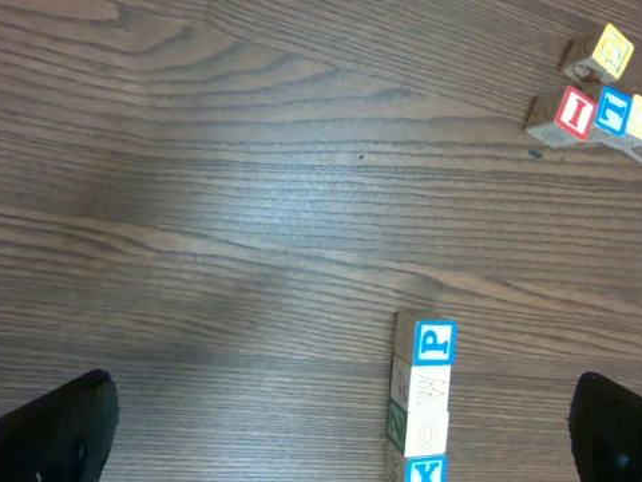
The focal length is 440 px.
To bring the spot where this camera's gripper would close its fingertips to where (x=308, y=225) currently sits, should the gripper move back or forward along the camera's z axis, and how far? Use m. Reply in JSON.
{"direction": "forward", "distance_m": 0.190}

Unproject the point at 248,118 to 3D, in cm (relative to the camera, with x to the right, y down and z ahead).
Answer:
(-4.5, -7.6, 27.2)

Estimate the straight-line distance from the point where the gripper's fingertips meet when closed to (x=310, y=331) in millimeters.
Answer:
195

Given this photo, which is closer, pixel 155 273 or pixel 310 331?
pixel 155 273

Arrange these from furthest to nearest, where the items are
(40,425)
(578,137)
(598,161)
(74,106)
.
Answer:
(598,161), (578,137), (74,106), (40,425)

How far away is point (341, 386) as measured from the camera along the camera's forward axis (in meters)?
0.30

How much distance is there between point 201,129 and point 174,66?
0.128 feet

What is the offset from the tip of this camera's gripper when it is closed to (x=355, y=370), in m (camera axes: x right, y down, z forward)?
(0.021, 0.055, 0.203)

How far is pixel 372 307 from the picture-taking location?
29.9cm

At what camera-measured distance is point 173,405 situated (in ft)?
0.88

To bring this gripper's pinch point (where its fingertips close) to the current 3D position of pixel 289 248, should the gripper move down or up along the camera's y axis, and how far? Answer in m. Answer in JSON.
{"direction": "up", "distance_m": 0.029}

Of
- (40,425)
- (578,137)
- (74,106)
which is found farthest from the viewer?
(578,137)

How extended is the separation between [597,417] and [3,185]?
0.28 meters

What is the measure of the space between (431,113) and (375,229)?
92 millimetres

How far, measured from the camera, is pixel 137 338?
0.858 ft

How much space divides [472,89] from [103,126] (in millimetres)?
246

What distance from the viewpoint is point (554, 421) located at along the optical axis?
1.134 ft

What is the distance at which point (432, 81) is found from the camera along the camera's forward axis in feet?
0.99

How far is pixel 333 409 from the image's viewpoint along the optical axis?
296mm

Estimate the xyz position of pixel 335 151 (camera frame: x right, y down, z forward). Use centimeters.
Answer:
(1.0, -5.9, 28.7)

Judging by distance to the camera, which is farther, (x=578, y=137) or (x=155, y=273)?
(x=578, y=137)

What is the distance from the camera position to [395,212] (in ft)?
0.98

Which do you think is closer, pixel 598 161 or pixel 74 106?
pixel 74 106

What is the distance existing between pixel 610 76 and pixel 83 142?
35.8 centimetres

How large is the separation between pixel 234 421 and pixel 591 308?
295 mm

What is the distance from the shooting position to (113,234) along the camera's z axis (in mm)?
255

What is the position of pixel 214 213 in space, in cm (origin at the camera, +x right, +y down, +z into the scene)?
(-6.5, -1.7, 26.9)
